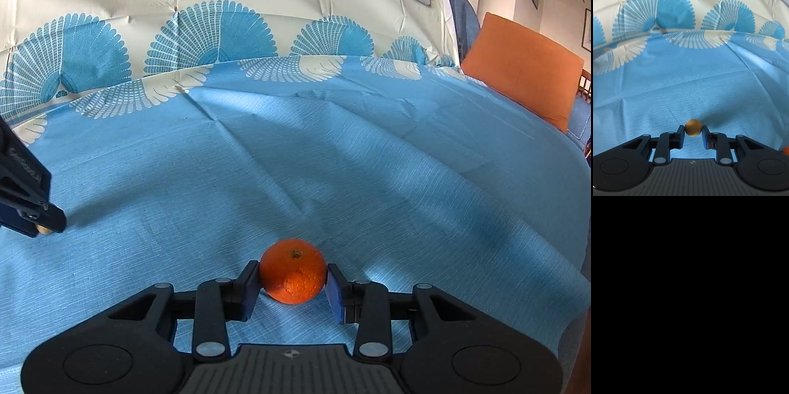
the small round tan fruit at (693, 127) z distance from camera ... 13.7 cm.
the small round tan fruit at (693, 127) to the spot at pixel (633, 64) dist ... 22.6 cm.
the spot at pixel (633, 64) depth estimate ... 25.2 cm.
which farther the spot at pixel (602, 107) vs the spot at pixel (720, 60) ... The spot at pixel (720, 60).
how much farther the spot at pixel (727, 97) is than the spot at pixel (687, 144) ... 5.2 cm.
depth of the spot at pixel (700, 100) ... 20.7 cm.
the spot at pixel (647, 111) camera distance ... 18.9 cm.
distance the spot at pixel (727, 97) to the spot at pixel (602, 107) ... 26.3 cm.
